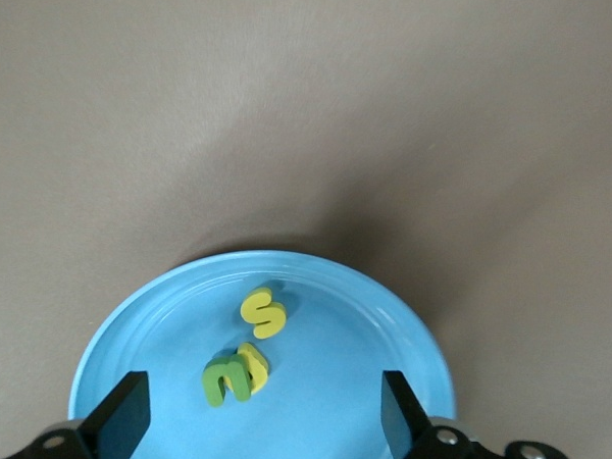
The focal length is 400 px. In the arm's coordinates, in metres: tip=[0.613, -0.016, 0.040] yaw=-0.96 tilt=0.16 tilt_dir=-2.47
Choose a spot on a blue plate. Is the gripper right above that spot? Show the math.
Blue plate: pixel (312, 419)
Where the gripper would land: (270, 334)
Error right in the picture ≈ 0.021 m
Error up in the picture ≈ -0.055 m
Picture right, in the arm's axes = (cos(yaw), sin(yaw)) = (cos(-0.96), sin(-0.96)) = (0.574, -0.819)
Picture up, in the arm's axes = (-sin(yaw), cos(yaw)) = (0.819, 0.574)
Move = error right × picture right + error up × picture up = 0.021 × (0.574, -0.819) + (-0.055) × (0.819, 0.574) = (-0.033, -0.049) m
New position = tip + move = (0.613, -0.016) + (-0.033, -0.049) = (0.580, -0.065) m
Distance to move = √((-0.033)² + (-0.049)²) = 0.059 m
Lined up (within 0.02 m)? 0.059 ≥ 0.02, so no
